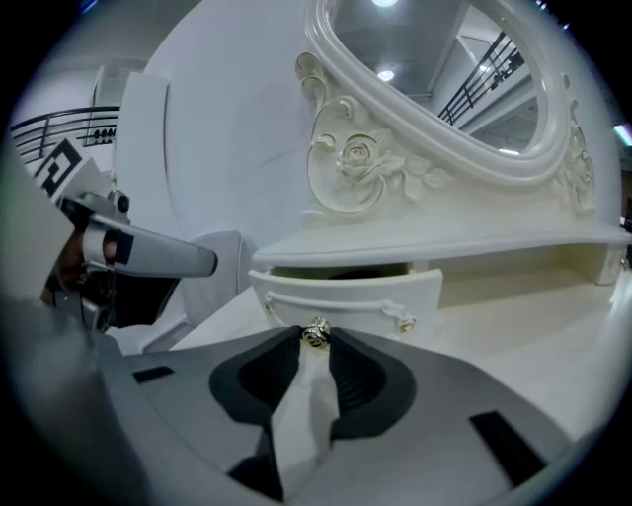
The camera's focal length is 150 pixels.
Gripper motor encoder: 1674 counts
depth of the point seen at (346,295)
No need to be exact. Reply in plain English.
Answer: 4 in.
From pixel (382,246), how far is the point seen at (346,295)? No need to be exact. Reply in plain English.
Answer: The distance is about 2 in.
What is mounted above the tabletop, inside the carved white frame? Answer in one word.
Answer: Mirror
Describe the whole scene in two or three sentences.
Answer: A wide-angle view shows a white dressing table with carved roses and a framed mirror above it. A gripper in the foreground is at the metallic knob of a drawer that is pulled partly open. On the left there is another gripper-like device with a black and white marker, and a dark railing is visible behind it.
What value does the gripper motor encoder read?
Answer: 1674 counts
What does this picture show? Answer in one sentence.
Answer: A gripper with dark fingertips is at the ornate knob of a partly open drawer on a white dressing table with a mirror.
